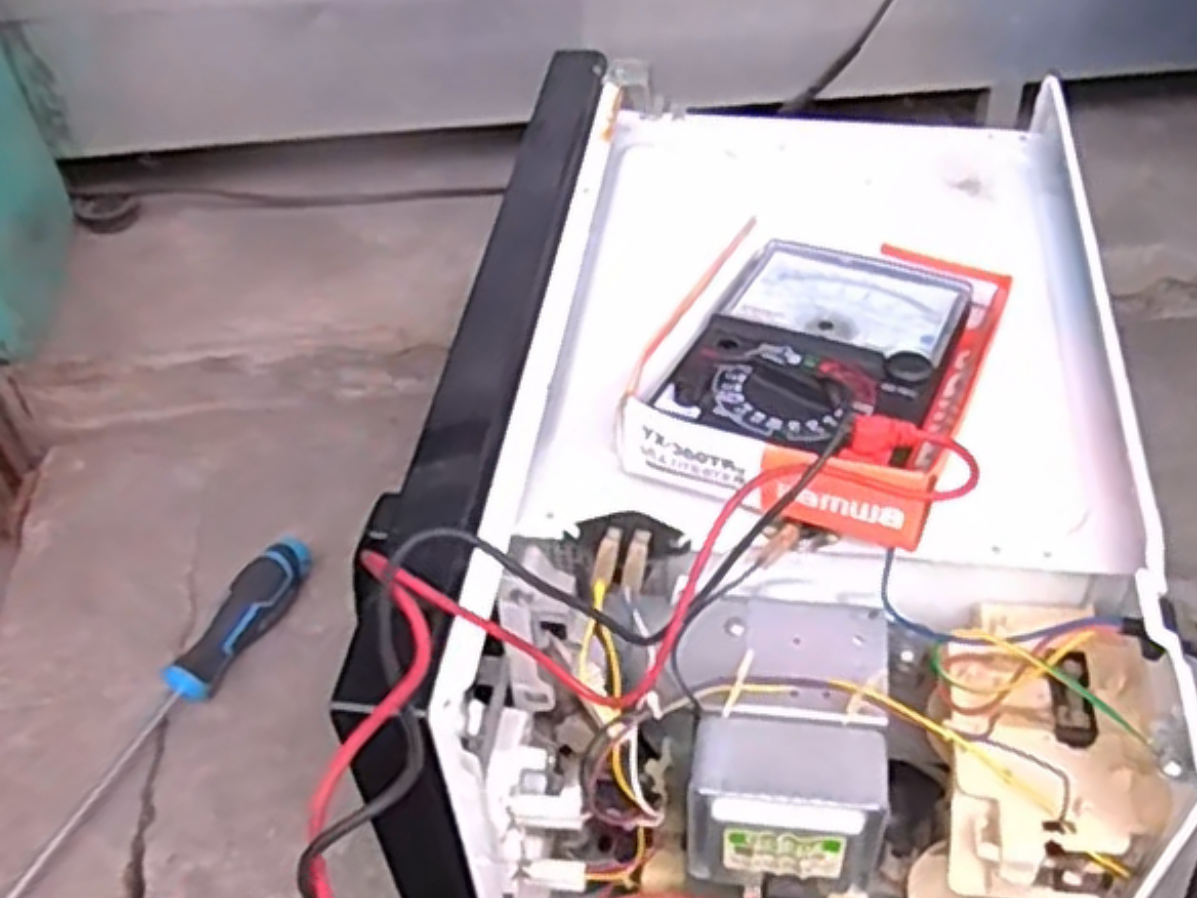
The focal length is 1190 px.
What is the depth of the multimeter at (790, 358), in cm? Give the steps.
Opposite edges: (650, 403), (972, 285)
Physical size ≈ 14.6 cm
Size in the image = sqrt((972 - 650)^2 + (403 - 285)^2) = 343 px
Distance from the camera = focal length * physical size / size in the image = 1190 * 14.6 / 343 = 50.7 cm
